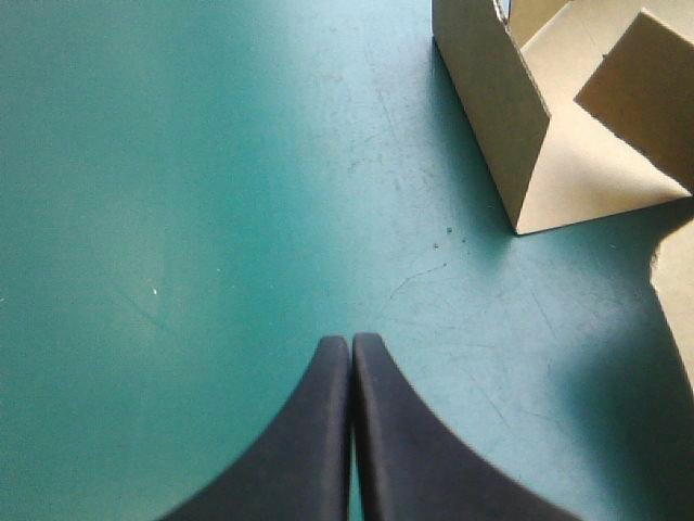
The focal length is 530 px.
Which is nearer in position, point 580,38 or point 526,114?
point 526,114

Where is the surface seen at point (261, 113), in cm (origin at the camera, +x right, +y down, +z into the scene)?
(-5.9, -8.8, 39.2)

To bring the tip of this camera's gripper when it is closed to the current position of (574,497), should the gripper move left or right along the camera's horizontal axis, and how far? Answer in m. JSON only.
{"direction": "right", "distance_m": 0.104}

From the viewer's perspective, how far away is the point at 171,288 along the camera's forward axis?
12.73 inches

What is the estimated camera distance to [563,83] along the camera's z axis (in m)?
0.382

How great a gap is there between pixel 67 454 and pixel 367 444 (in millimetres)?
259

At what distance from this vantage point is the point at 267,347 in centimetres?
29.8

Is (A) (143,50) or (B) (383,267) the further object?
(A) (143,50)

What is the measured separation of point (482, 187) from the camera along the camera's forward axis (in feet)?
1.122

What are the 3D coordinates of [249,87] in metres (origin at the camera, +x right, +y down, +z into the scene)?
(-0.070, -0.111, 0.407)

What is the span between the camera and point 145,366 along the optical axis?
29.9 cm

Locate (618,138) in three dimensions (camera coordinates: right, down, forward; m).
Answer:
(0.164, -0.057, 0.323)

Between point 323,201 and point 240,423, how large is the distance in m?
0.143

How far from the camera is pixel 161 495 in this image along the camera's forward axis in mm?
264

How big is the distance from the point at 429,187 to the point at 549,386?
0.138m

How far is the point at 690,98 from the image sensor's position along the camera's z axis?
26.2 cm

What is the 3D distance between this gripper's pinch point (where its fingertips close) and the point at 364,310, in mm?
185

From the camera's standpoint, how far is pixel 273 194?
35.3 centimetres

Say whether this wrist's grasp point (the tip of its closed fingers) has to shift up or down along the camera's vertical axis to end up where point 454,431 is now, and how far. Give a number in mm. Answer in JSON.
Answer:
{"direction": "down", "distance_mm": 67}

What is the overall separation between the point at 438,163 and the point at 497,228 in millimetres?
60

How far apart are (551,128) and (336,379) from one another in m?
0.316

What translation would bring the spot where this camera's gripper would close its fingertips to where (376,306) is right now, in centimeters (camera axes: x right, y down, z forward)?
(1.8, 1.0, 18.5)

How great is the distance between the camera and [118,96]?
16.29 inches

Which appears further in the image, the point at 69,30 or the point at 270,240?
the point at 69,30

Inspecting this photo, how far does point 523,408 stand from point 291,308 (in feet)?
0.439
